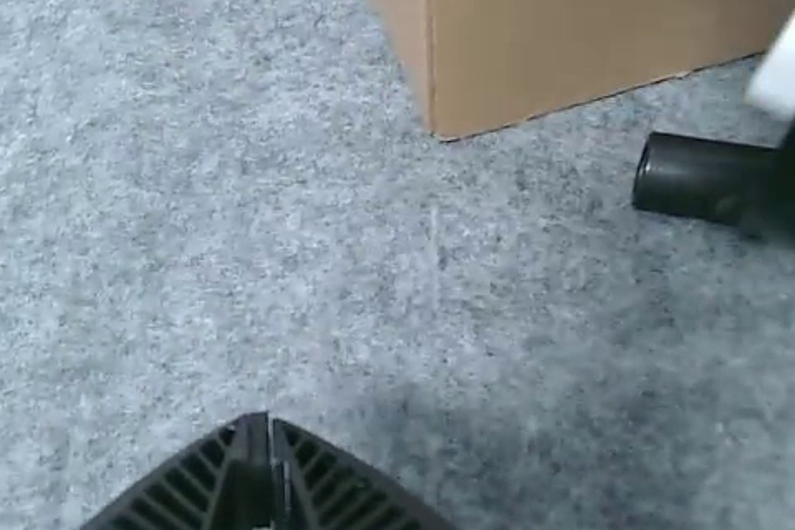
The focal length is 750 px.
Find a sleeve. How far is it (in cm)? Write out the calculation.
Pixel: (691, 179)
Edge pixels: (694, 219), (710, 140)
Size in the image = √((710 - 694)² + (219 - 140)²) = 81 px
Physical size ≈ 1.8 cm
Distance = focal length × physical size / size in the image = 750 × 1.8 / 81 = 16.7 cm
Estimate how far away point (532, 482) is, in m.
0.162
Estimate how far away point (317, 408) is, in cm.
17.7
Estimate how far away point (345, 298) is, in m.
0.187
